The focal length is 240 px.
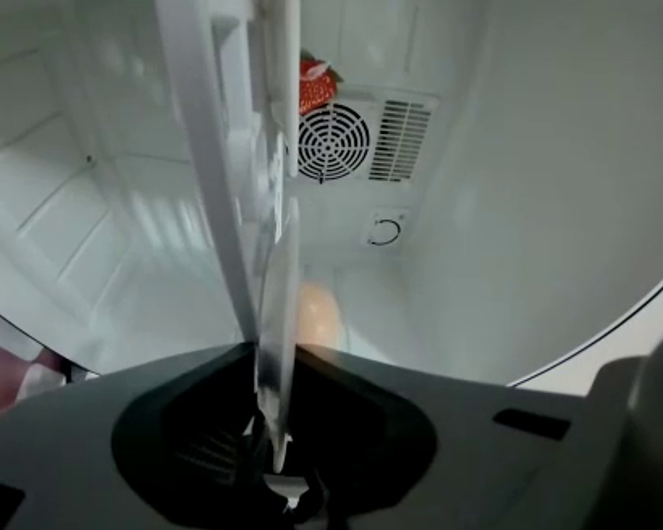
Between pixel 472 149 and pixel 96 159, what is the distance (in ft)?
1.240

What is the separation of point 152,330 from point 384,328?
0.901 ft

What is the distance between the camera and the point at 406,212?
0.298 metres

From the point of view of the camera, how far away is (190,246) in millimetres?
313

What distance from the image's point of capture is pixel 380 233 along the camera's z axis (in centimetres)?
32.3

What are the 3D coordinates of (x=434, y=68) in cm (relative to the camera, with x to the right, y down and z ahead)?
(9.8, -16.2, 17.0)

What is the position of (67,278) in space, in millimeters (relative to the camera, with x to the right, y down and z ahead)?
(-244, 24, 148)

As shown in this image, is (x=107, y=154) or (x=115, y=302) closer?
(x=107, y=154)

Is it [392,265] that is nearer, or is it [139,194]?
[139,194]

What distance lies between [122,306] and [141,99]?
0.804 ft

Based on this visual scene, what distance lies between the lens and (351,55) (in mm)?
157

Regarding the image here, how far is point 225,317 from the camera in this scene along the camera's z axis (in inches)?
10.65

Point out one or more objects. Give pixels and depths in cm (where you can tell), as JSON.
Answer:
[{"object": "egg", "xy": [316, 311]}, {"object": "fan vent", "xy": [337, 141], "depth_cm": 20.6}, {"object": "white shelf", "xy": [214, 60]}]

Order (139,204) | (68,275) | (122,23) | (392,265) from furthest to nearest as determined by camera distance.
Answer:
(392,265) → (139,204) → (68,275) → (122,23)

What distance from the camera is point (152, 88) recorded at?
0.474 ft

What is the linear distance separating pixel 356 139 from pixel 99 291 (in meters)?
0.318

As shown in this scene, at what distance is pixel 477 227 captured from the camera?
211 millimetres

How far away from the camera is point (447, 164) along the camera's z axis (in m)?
0.241
